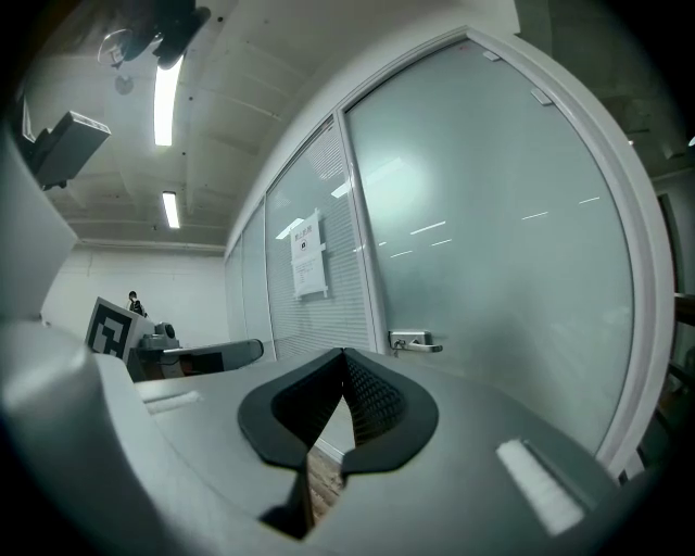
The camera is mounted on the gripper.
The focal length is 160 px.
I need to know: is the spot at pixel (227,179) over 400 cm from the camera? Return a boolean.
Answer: False
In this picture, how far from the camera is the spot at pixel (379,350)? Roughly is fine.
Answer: Roughly 57 cm.
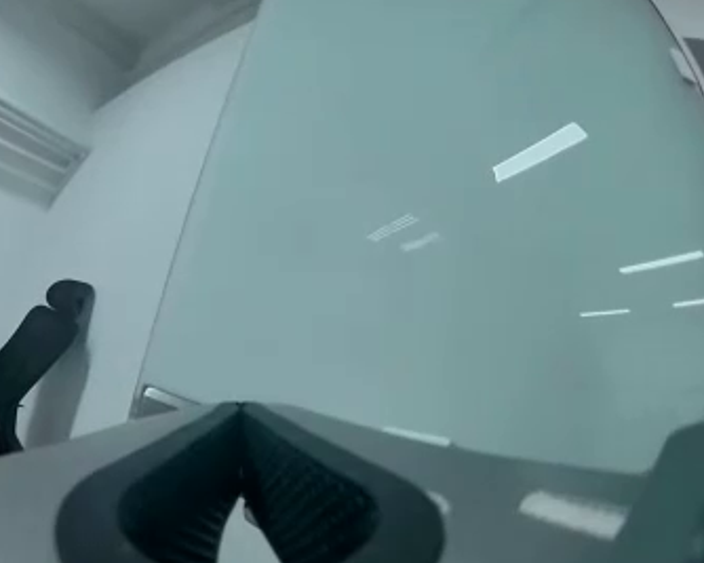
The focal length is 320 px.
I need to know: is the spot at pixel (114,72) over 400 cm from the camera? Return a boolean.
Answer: False
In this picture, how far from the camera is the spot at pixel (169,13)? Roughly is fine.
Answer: Roughly 178 cm.
